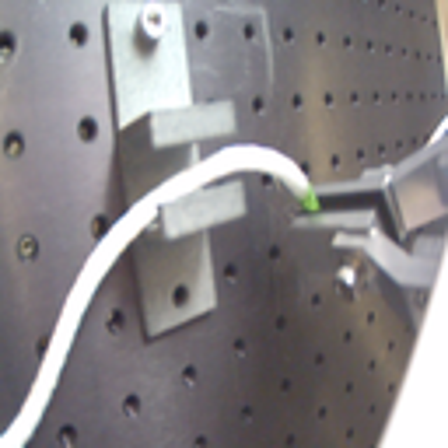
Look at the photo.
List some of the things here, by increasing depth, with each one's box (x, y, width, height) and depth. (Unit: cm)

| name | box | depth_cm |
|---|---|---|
| gray metal bracket | [105, 4, 137, 332] | 9.8 |
| silver metal screw | [140, 4, 28, 38] | 12.1 |

